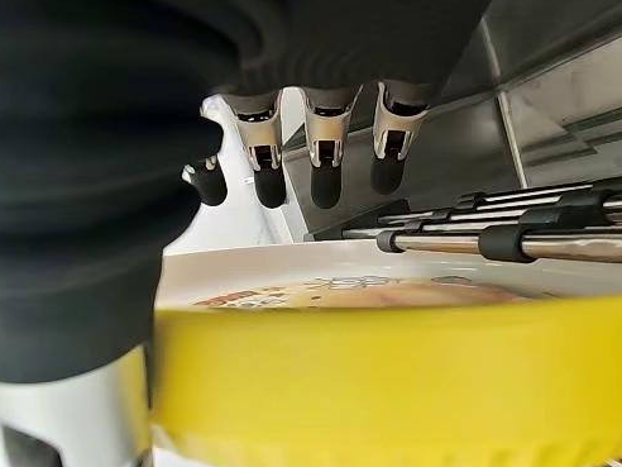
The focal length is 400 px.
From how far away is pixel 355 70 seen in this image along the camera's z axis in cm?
8.8

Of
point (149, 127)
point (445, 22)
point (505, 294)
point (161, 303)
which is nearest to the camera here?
point (149, 127)

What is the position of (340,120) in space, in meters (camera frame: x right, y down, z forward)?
(0.012, -0.045, 0.160)

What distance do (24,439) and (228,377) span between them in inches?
1.28

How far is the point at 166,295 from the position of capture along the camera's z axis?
7.22 inches

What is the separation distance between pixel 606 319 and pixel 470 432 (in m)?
0.029

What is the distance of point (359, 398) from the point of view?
0.225 feet

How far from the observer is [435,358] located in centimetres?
6.6

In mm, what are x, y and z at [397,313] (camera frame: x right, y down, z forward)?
(15, 14, 69)

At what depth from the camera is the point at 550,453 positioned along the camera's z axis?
6.8cm

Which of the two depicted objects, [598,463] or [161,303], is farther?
[161,303]

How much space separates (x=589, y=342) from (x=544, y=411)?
1.4 cm

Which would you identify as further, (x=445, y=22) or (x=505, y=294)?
(x=505, y=294)

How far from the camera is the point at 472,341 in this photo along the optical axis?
0.065m

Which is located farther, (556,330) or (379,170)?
(379,170)

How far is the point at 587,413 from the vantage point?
6.7cm

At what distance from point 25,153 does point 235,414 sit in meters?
0.056

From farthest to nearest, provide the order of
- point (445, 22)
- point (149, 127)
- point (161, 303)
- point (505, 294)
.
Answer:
1. point (161, 303)
2. point (505, 294)
3. point (445, 22)
4. point (149, 127)

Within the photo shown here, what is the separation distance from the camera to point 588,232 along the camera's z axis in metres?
0.114

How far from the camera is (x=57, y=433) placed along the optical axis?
6.2cm

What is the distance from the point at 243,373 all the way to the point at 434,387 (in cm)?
3.4

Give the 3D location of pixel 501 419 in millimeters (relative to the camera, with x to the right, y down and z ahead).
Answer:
(32, 31, 66)

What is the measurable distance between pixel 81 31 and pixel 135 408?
0.058m
